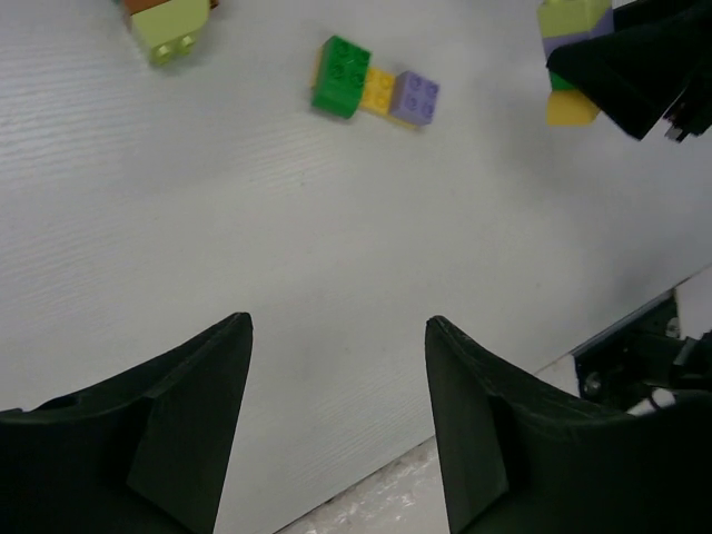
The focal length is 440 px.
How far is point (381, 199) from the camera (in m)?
0.362
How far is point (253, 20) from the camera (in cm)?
30.1
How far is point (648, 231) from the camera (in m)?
0.532
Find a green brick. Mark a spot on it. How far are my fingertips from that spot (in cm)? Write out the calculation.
Where the fingertips would meet: pixel (335, 323), depth ≈ 14.9 cm
Green brick: pixel (339, 83), depth ≈ 30.5 cm
Forward = object depth − fingertip depth = 30.5 − 14.9 = 15.6 cm
Right of the fingertips ≈ -0.3 cm
Down from the fingertips ≈ -15.0 cm
Total distance = √(forward² + right² + down²) = √(15.6² + (-0.3)² + (-15.0)²) = 21.6 cm
